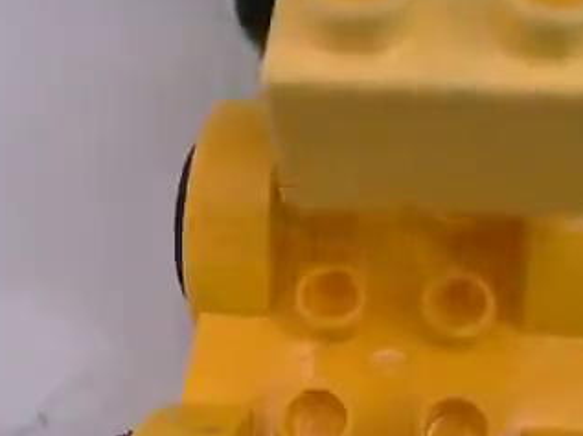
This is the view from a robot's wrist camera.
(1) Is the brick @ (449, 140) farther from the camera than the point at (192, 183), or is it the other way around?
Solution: The point at (192, 183).
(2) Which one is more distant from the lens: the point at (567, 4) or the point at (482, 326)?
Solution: The point at (482, 326).
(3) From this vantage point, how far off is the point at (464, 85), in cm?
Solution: About 5.9 cm.
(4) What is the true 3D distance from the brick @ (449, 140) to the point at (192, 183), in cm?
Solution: About 4.0 cm.
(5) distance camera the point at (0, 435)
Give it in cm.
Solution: About 11.3 cm.
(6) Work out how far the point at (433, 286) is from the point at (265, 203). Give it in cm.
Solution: About 2.3 cm.
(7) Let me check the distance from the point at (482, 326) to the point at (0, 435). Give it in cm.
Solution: About 7.5 cm.
